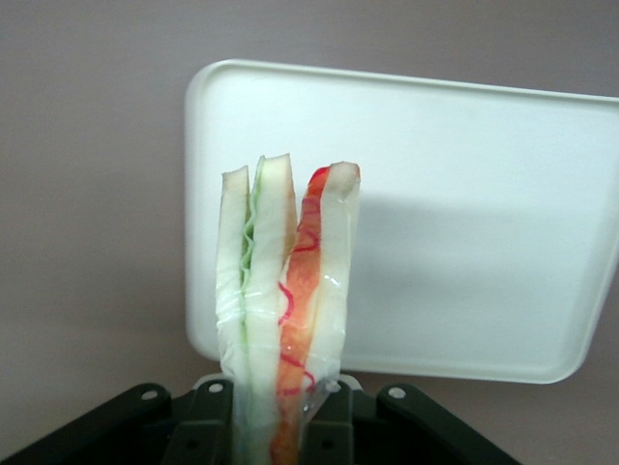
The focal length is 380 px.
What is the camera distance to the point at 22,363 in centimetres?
37.6

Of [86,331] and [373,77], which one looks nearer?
[373,77]

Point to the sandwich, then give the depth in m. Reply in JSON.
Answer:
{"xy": [285, 310], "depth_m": 0.120}

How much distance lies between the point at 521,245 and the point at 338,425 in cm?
30.7

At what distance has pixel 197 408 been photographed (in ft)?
0.345

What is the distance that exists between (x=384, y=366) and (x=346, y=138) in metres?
0.222

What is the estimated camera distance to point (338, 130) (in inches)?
12.27

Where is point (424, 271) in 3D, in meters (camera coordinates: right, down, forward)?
(0.102, 0.031, 0.343)

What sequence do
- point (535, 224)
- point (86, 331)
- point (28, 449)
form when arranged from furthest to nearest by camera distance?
point (86, 331)
point (535, 224)
point (28, 449)

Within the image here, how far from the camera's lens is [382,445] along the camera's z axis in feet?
0.344

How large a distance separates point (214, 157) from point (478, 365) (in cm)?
31.8

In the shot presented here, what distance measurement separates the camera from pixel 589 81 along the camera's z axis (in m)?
0.301

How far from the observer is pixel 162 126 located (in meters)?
0.314

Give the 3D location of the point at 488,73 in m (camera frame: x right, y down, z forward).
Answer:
(0.142, -0.132, 0.300)

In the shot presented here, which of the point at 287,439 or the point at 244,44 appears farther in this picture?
the point at 244,44

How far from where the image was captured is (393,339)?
362 millimetres

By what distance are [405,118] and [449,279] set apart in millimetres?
149

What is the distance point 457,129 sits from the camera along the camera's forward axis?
12.23 inches
